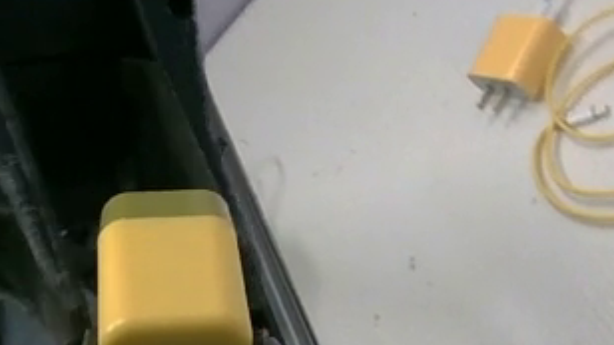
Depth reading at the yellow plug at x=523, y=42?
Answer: 0.462 m
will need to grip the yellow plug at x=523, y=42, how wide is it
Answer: 0.043 m
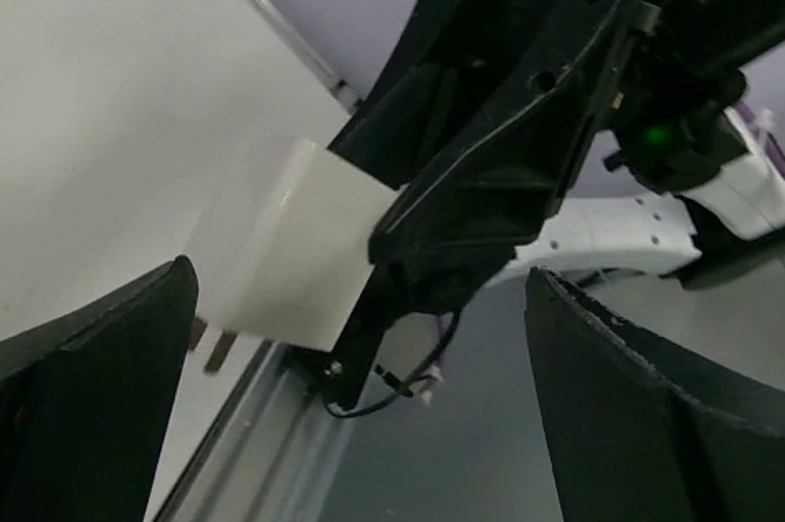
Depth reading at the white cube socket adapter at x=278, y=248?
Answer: 0.169 m
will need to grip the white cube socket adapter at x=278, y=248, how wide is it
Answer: 0.051 m
